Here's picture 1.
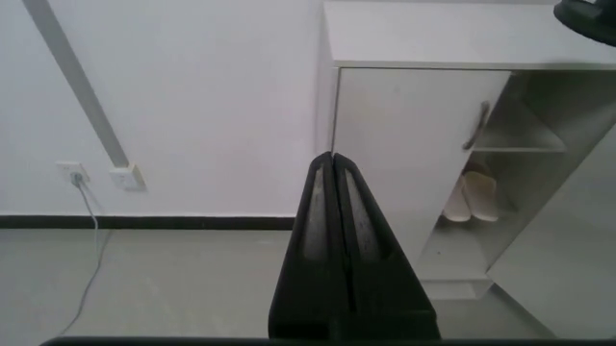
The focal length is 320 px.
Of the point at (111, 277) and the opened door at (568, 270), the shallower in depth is the opened door at (568, 270).
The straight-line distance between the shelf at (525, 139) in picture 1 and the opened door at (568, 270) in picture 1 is 352 mm.
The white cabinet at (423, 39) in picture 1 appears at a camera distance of 517 mm.
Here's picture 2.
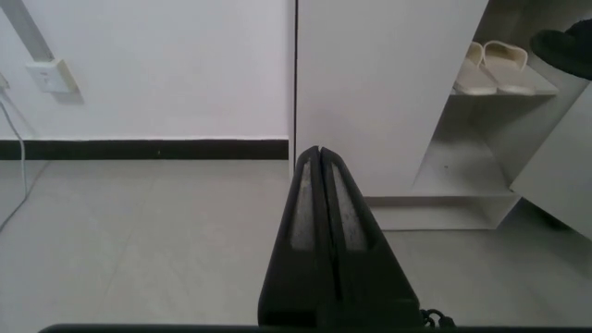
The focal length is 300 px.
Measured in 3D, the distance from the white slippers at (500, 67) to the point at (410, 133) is 272 mm.
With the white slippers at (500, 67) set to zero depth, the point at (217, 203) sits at 238 mm.
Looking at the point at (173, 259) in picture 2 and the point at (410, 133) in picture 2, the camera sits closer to the point at (410, 133) in picture 2.
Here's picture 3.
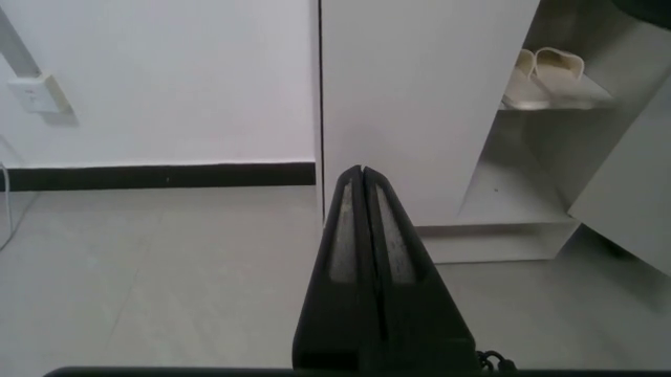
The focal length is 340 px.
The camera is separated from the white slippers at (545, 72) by 656 mm.
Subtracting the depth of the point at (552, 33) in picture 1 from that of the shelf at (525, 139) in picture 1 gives 174 mm.
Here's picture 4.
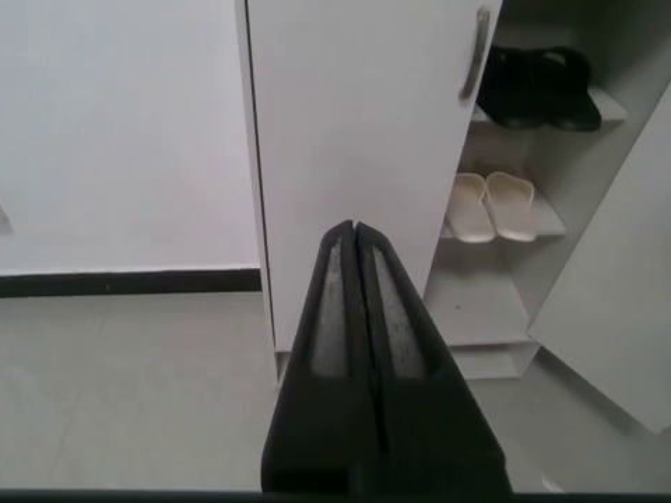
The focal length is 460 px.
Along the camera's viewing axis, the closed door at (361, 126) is 575 mm out.
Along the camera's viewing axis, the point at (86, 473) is 868 mm out.
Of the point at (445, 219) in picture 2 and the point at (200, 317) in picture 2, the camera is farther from the point at (445, 219) in picture 2.
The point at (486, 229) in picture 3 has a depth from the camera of 844 mm.
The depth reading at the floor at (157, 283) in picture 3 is 779 mm.
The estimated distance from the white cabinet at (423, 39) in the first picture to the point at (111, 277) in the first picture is 1227 mm.
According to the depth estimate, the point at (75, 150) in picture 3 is 901 mm from the camera.
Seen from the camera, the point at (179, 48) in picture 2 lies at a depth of 768 mm.
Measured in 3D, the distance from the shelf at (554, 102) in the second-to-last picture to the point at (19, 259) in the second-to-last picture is 1213 mm.
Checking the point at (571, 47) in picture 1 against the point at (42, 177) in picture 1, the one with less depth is the point at (571, 47) in picture 1.
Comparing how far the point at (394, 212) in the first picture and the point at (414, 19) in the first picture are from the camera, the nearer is the point at (414, 19) in the first picture.
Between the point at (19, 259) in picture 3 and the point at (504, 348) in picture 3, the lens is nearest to the point at (504, 348) in picture 3.
